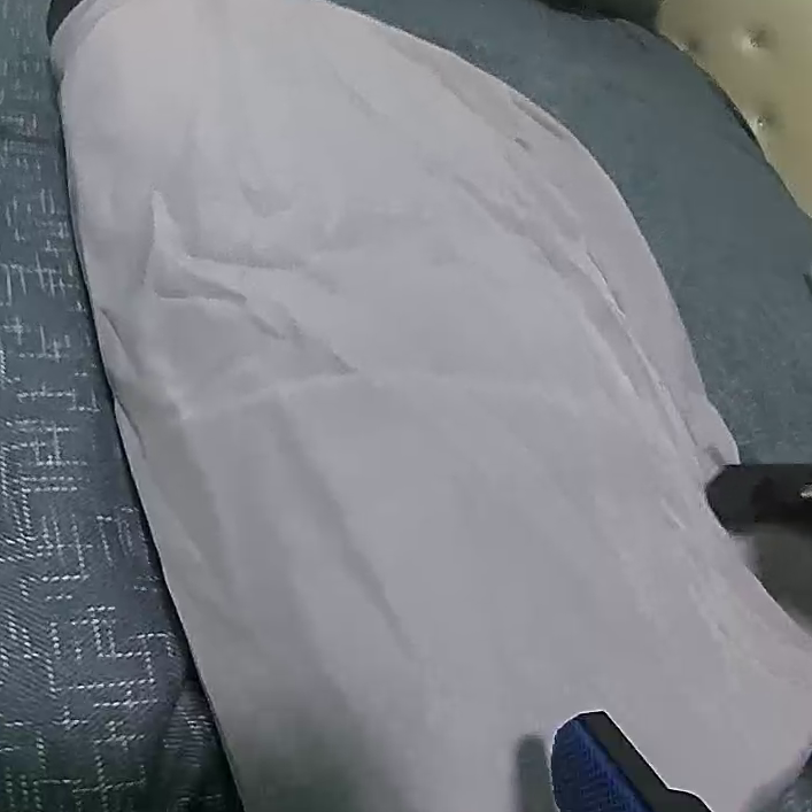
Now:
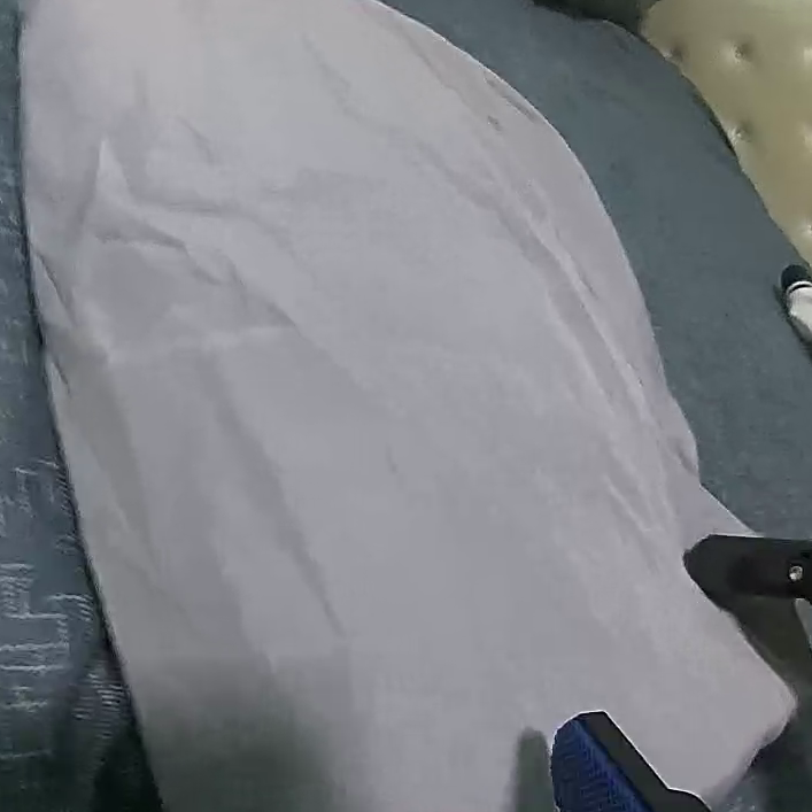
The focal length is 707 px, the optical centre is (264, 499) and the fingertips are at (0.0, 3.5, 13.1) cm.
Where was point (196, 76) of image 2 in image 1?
[239, 125]
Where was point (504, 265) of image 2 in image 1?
[541, 288]
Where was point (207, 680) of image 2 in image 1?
[282, 706]
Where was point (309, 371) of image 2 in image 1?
[369, 410]
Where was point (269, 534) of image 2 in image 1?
[337, 566]
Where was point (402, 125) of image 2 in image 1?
[437, 159]
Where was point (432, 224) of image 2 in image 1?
[470, 253]
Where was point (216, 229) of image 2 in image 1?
[272, 279]
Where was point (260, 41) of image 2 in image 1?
[291, 82]
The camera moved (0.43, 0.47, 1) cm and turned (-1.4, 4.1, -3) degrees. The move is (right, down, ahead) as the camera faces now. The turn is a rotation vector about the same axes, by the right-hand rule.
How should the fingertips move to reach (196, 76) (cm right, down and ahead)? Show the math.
In image 1: (239, 125)
Lens distortion: too large to triangulate
Depth ≈ 17.8 cm
Right of the camera ≈ -2.0 cm
Down from the camera ≈ -12.3 cm
Offset = (right, down, depth) − fingertips = (-2.0, -12.3, 17.8) − (0.0, 3.5, 13.1) = (-2.0, -15.8, 4.7) cm
Between the fingers? no
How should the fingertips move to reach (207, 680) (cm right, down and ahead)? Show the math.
In image 1: (282, 706)
Lens distortion: too large to triangulate
Depth ≈ 13.1 cm
Right of the camera = (x − centre x) × depth / focal length = (207 − 264) × 13.1 / 707 = -1.1 cm
Down from the camera = (y − centre y) × depth / focal length = (680 − 499) × 13.1 / 707 = 3.4 cm
Offset = (right, down, depth) − fingertips = (-1.1, 3.4, 13.1) − (0.0, 3.5, 13.1) = (-1.1, -0.1, 0.0) cm
Between the fingers? yes
